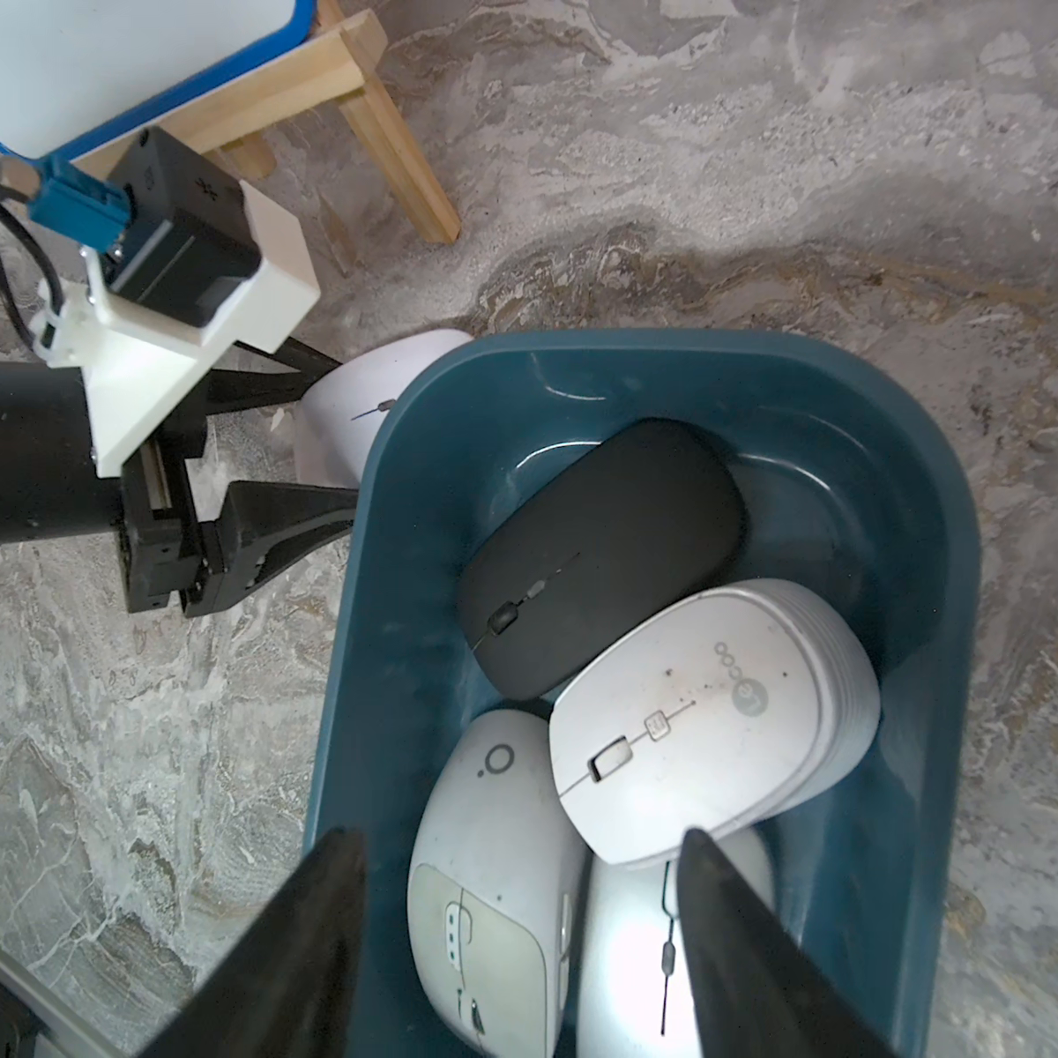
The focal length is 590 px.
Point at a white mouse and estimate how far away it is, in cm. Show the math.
Position in the image: (497, 846)
Opposite edges: (410, 869), (578, 894)
Size in pixels = sqrt((578 - 410)^2 + (894 - 869)^2) = 170 px
Physical size ≈ 6.1 cm
Distance from the camera = focal length * physical size / size in pixels = 590 * 6.1 / 170 = 21.2 cm
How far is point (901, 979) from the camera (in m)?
0.123
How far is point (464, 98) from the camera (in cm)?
27.9
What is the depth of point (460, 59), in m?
0.283
